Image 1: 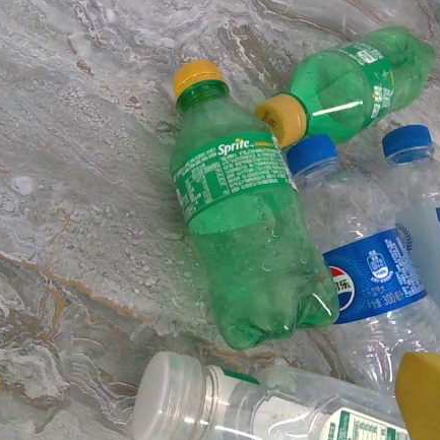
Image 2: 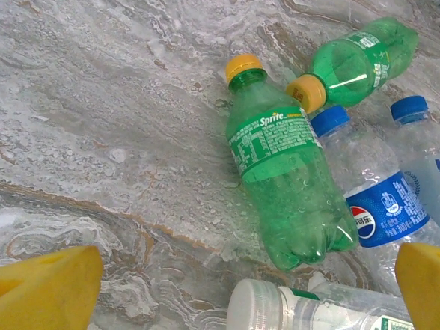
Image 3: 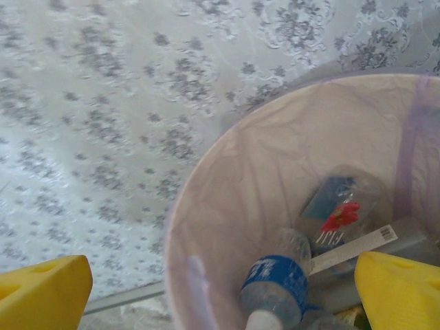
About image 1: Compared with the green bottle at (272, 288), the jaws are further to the left in the image.
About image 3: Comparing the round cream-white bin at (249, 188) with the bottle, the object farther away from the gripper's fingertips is the round cream-white bin.
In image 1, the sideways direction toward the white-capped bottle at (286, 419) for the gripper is right.
